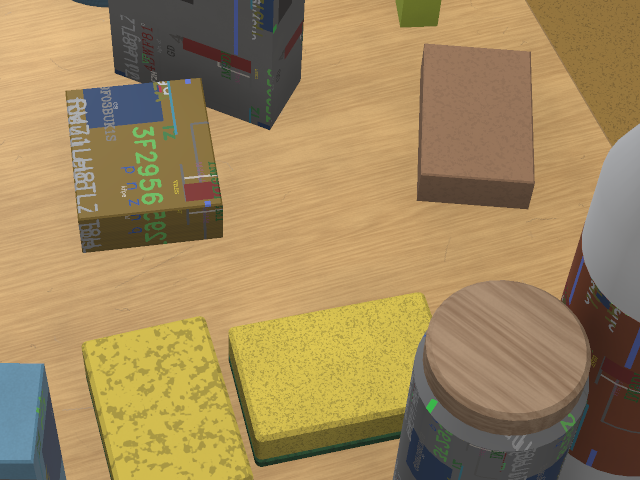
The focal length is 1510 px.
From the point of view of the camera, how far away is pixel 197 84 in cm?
78.1

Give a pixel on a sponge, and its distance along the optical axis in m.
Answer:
(327,377), 0.682 m

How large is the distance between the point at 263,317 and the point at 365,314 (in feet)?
0.18

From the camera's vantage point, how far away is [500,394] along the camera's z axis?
1.791ft

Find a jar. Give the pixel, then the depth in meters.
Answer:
[495, 387], 0.548 meters

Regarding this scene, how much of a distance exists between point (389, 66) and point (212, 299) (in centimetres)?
18.3

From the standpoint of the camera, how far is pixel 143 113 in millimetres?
768

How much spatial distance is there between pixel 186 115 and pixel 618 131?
97.5cm

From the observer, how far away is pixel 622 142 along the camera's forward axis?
55.0 centimetres

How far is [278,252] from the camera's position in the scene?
0.76 metres

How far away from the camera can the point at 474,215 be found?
0.77m

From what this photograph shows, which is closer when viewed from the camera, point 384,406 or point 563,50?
point 384,406

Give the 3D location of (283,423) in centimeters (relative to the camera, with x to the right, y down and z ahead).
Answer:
(-1.6, 8.1, 66.7)

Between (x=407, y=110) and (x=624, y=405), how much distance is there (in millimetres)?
264

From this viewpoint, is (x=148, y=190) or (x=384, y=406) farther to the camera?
(x=148, y=190)

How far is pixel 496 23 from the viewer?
2.813 feet

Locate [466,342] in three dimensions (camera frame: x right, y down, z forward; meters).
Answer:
(0.054, 0.038, 0.559)

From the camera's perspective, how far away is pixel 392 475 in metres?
0.68
